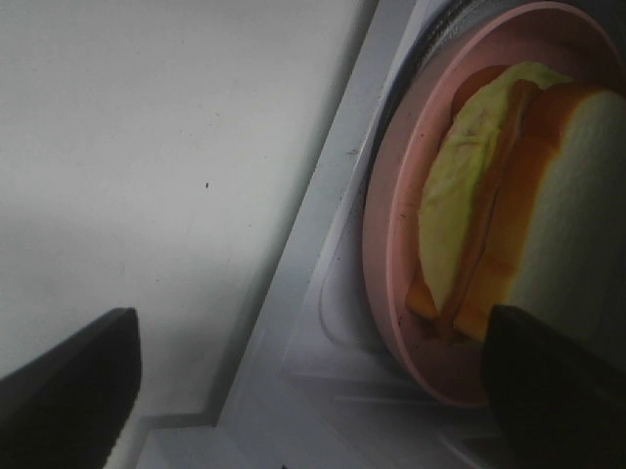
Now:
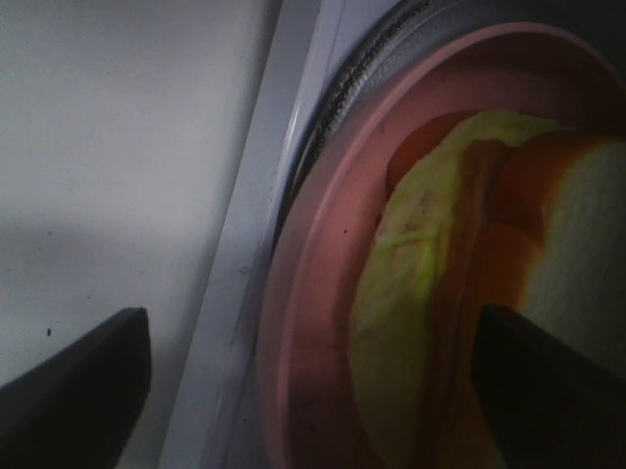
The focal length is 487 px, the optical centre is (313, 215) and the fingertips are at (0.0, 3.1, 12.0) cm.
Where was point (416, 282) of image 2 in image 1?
[468, 172]
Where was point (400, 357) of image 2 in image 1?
[451, 223]
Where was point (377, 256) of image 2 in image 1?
[447, 149]
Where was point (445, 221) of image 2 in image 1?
[494, 131]
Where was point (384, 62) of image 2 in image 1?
[461, 21]
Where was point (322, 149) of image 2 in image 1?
[416, 75]
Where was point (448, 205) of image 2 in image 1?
[496, 122]
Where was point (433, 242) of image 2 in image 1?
[484, 146]
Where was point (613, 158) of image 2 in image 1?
[609, 102]
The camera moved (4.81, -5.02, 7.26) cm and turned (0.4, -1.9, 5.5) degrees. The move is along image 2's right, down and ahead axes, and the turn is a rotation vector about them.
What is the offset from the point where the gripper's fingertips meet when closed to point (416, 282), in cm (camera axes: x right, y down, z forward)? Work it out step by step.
In image 1: (468, 172)
Lens distortion: small
Corrected for the turn = (468, 172) rotated by (-0.4, 1.9, -5.5) degrees = (481, 159)
Parallax in y = 159 - 282 = -123 px
Pixels from centre = 159 - 215 = -56 px
Depth = (focal length * move down - pixels from centre * move ahead) / parallax = (487 * (-5.02) - (-56) * 7.26) / (-123) = (-2444.74 - (-406.56)) / (-123) = -2038.18 / (-123) = 16.6 cm
Right of the camera = (x - centre x) * depth / focal length = (416 - 313) * 16.6 / 487 = 3.5 cm
Down from the camera = (y - centre y) * depth / focal length = (282 - 215) * 16.6 / 487 = 2.3 cm
From the fingertips = (right, down, depth) - fingertips = (3.5, 2.3, 16.6) - (0.0, 3.1, 12.0) = (3.5, -0.8, 4.6) cm
If I closed now, would that point be between the fingertips? no
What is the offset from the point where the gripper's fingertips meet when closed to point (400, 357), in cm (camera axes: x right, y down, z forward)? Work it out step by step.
In image 1: (451, 223)
Lens distortion: small
Corrected for the turn = (451, 223) rotated by (-0.4, 1.9, -5.5) degrees = (469, 212)
Parallax in y = 212 - 357 = -145 px
Pixels from centre = 212 - 215 = -3 px
Depth = (focal length * move down - pixels from centre * move ahead) / parallax = (487 * (-5.02) - (-3) * 7.26) / (-145) = (-2444.74 - (-21.78)) / (-145) = -2422.96 / (-145) = 16.7 cm
Right of the camera = (x - centre x) * depth / focal length = (400 - 313) * 16.7 / 487 = 3.0 cm
Down from the camera = (y - centre y) * depth / focal length = (357 - 215) * 16.7 / 487 = 4.9 cm
From the fingertips = (right, down, depth) - fingertips = (3.0, 4.9, 16.7) - (0.0, 3.1, 12.0) = (3.0, 1.8, 4.7) cm
If I closed now, would that point be between the fingertips? no
